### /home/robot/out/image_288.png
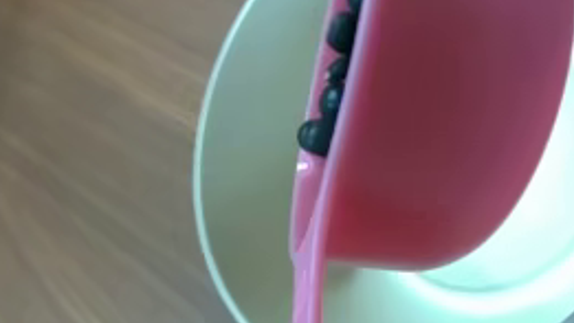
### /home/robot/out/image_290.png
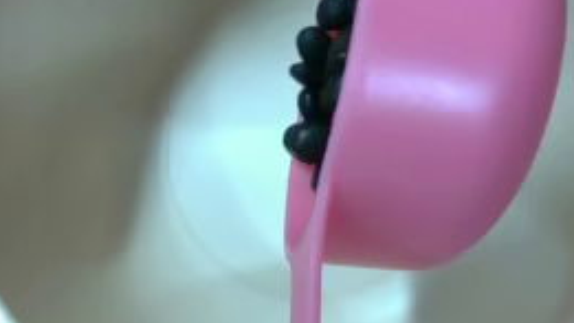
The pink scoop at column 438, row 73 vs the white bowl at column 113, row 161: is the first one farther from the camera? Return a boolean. false
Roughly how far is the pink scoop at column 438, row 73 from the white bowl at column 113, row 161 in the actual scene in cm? 14.0
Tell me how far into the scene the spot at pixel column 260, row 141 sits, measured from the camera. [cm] 22.8
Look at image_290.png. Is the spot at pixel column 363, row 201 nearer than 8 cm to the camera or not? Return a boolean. false
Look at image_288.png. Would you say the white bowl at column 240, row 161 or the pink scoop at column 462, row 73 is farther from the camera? white bowl
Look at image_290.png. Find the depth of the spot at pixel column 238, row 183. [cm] 22.7
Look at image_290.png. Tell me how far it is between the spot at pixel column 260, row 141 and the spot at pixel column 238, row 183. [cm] 1.5
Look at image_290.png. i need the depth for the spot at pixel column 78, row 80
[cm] 21.0
